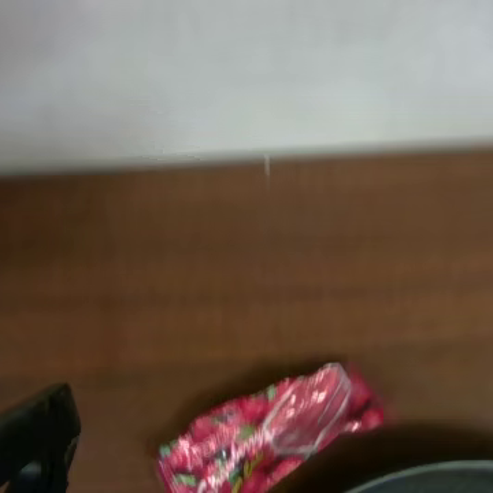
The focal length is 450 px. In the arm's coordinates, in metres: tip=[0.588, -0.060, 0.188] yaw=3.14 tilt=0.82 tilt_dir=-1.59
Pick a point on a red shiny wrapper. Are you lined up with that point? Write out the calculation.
Red shiny wrapper: pixel (248, 443)
Going straight down, the gripper lands at: (291, 413)
Error right in the picture ≈ -0.027 m
Error up in the picture ≈ -0.017 m
Picture right, in the arm's axes = (cos(yaw), sin(yaw)) = (cos(3.14), sin(3.14)) = (-1.000, 0.002)
Picture up, in the arm's axes = (-sin(yaw), cos(yaw)) = (-0.002, -1.000)
Move = error right × picture right + error up × picture up = -0.027 × (-1.000, 0.002) + (-0.017) × (-0.002, -1.000) = (0.027, 0.017) m
Goal = tip + move = (0.588, -0.060) + (0.027, 0.017) = (0.615, -0.043) m
Distance to move = √(0.027² + 0.017²) = 0.032 m
Lined up (within 0.02 m)? 0.032 ≥ 0.02, so no
